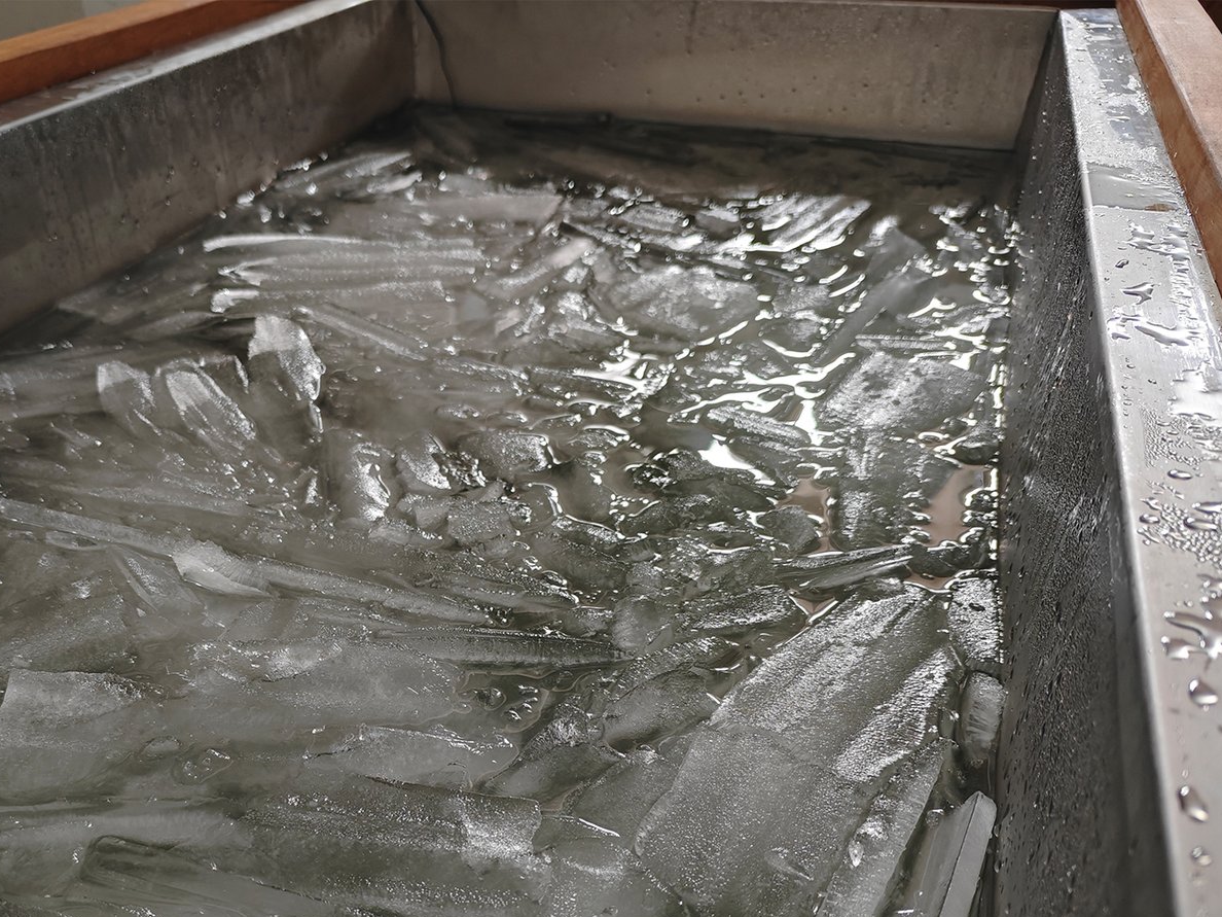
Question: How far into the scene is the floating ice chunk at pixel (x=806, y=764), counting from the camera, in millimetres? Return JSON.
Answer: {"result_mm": 726}

